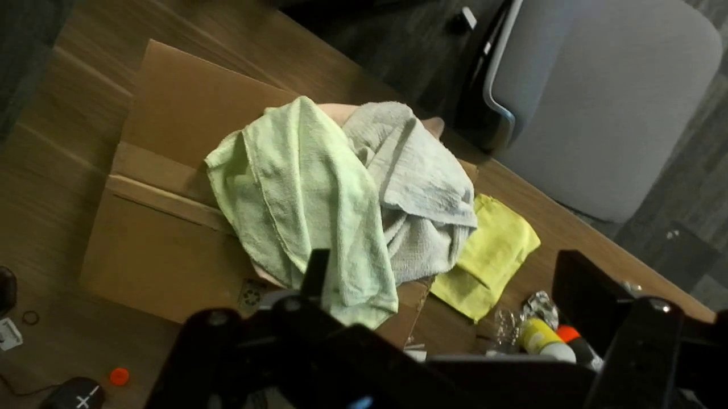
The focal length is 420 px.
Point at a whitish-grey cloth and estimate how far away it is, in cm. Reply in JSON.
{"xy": [426, 171], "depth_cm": 49.0}
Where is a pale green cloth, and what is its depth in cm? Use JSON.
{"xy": [318, 199], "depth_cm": 48.2}
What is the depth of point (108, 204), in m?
0.550
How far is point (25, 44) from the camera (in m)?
1.410
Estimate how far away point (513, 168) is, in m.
0.984
